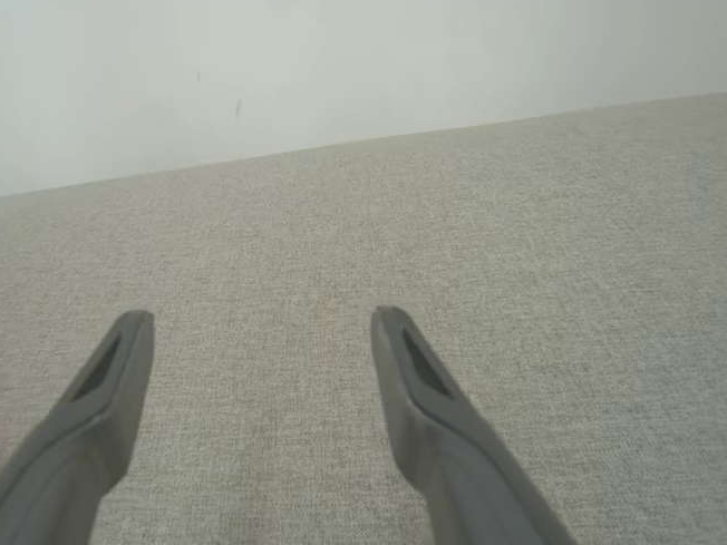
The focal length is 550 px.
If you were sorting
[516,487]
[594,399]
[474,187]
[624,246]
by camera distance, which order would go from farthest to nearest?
[474,187] > [624,246] > [594,399] > [516,487]

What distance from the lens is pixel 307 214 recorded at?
0.313 meters

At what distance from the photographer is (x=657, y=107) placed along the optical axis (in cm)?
42.0

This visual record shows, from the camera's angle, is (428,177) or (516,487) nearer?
(516,487)

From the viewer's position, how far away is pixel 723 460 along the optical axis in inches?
6.70

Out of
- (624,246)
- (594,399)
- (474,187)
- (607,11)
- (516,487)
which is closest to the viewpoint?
(516,487)

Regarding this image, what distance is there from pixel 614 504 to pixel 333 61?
48.9 cm

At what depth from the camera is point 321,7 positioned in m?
0.528

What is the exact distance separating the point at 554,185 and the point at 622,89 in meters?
0.331

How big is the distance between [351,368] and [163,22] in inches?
18.27

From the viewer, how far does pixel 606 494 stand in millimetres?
163

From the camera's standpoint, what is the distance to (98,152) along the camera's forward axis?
586 mm

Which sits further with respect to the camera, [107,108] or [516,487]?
[107,108]

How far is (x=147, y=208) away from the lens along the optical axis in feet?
1.166

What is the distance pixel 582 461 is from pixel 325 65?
0.475 m

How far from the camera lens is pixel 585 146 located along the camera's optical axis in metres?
0.360

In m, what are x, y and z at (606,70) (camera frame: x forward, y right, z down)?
(0.570, 0.230, -0.193)

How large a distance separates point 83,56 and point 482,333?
52.0 cm

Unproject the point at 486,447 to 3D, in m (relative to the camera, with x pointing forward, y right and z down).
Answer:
(0.079, 0.017, 0.025)

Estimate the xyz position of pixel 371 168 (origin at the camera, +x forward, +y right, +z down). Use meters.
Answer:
(0.367, 0.005, -0.068)

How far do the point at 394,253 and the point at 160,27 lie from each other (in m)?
0.408

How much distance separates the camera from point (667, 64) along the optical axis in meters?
0.569

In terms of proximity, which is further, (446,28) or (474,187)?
(446,28)
